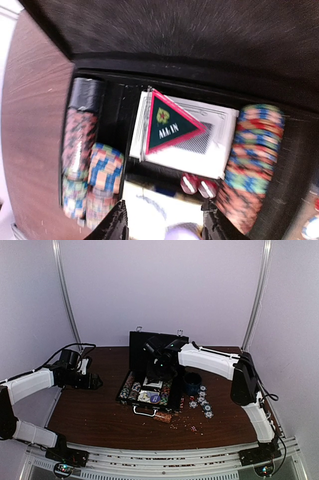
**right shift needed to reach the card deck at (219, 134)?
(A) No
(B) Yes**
B

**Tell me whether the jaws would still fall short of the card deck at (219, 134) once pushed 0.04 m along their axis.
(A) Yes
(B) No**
A

